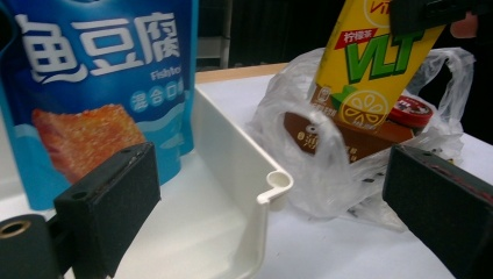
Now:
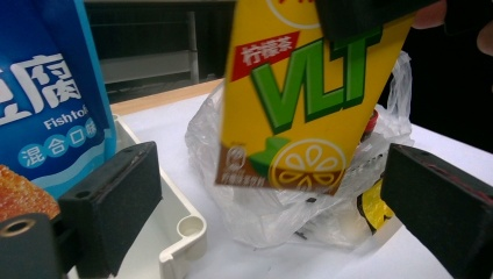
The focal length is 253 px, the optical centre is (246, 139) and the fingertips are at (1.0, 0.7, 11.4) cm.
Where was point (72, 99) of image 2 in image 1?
[173, 56]
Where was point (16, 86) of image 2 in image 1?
[136, 37]
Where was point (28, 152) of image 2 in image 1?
[137, 98]
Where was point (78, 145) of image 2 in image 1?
[171, 99]
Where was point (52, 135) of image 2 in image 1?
[155, 86]
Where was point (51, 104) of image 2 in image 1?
[157, 57]
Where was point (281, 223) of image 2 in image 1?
[341, 196]
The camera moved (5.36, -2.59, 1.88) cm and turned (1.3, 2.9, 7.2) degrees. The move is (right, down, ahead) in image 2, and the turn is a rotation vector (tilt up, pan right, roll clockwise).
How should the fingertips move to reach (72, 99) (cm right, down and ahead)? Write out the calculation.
Same point in image 1: (173, 56)
Lens distortion: small
Corrected for the turn = (173, 56) rotated by (-1.3, -2.9, -7.2) degrees = (150, 72)
Shift in x = 150 - 72 = 78 px
Pixels from centre = 150 - 246 = -96 px
Depth = (focal length · move right - pixels from centre · move ahead) / shift = (253 · 5.36 - (-96) · 1.88) / 78 = (1356.08 - (-180.48)) / 78 = 1536.56 / 78 = 19.7 cm
Right of the camera ≈ -13.7 cm
Down from the camera ≈ -3.2 cm
From the fingertips = (right, down, depth) - fingertips = (-13.7, -3.2, 19.7) - (1.0, 0.7, 11.4) = (-14.7, -3.9, 8.3) cm
Between the fingers? no
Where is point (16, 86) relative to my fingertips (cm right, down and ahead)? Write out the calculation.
Same point in image 1: (136, 37)
Lens distortion: small
Corrected for the turn = (136, 37) rotated by (-1.3, -2.9, -7.2) degrees = (110, 57)
Shift in x = 110 - 16 = 94 px
Pixels from centre = 110 - 246 = -136 px
Depth = (focal length · move right - pixels from centre · move ahead) / shift = (253 · 5.36 - (-136) · 1.88) / 94 = (1356.08 - (-255.68)) / 94 = 1611.76 / 94 = 17.1 cm
Right of the camera ≈ -15.7 cm
Down from the camera ≈ -3.7 cm
From the fingertips = (right, down, depth) - fingertips = (-15.7, -3.7, 17.1) - (1.0, 0.7, 11.4) = (-16.7, -4.4, 5.7) cm
Between the fingers? no
